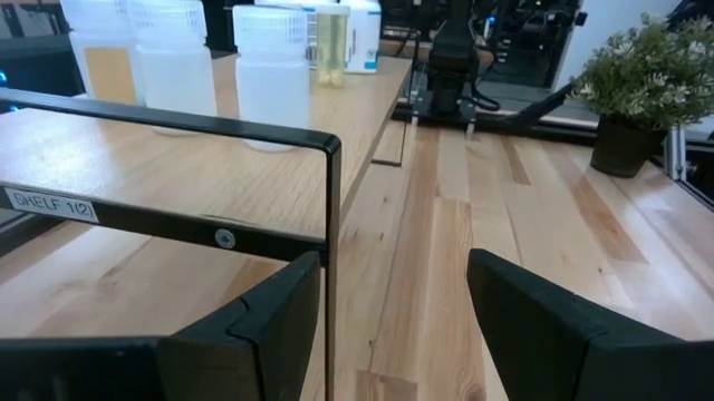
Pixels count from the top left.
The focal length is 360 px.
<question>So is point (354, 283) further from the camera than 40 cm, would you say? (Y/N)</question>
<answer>N</answer>
